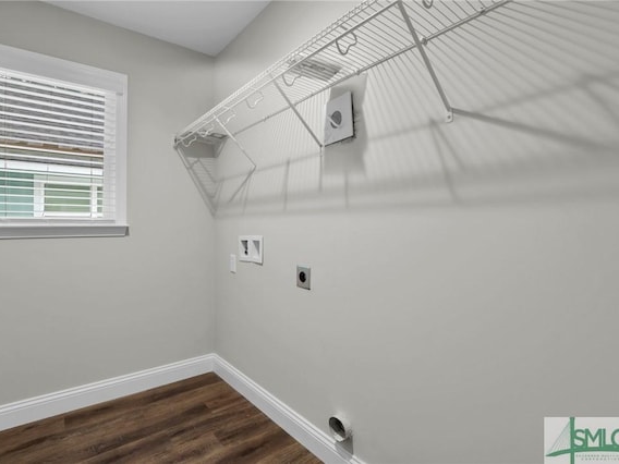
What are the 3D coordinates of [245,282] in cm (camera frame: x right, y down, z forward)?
(-42, 33, 218)

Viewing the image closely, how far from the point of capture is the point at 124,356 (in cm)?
220

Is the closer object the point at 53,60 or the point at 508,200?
the point at 508,200

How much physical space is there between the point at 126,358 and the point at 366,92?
86.1 inches

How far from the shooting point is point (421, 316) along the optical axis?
1.19 m

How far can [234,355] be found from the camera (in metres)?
2.32

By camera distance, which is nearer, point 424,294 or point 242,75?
point 424,294

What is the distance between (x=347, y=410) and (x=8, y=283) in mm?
1936

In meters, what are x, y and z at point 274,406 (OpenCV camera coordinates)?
(-0.20, 1.00, 1.90)

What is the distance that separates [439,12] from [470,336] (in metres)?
1.03

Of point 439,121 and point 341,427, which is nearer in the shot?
point 439,121

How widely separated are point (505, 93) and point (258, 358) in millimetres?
1836

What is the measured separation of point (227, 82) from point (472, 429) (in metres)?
2.40

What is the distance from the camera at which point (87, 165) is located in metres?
2.08

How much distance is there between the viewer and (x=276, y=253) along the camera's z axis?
1.89m

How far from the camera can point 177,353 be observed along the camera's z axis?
240 cm

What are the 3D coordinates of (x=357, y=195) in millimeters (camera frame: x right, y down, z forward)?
(203, -153, 1404)

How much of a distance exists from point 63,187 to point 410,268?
205cm

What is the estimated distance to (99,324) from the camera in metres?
2.11

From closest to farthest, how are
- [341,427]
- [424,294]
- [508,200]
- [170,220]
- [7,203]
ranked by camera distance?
[508,200] → [424,294] → [341,427] → [7,203] → [170,220]

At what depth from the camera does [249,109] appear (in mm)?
2101

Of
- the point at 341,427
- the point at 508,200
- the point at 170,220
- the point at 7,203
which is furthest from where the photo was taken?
the point at 170,220

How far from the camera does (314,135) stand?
157 centimetres
